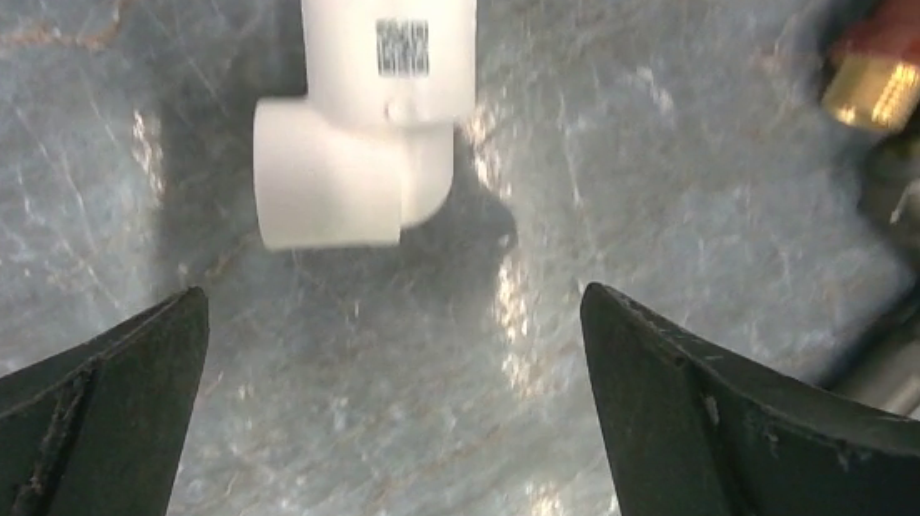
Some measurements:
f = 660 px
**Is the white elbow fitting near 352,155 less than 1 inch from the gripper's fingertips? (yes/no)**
no

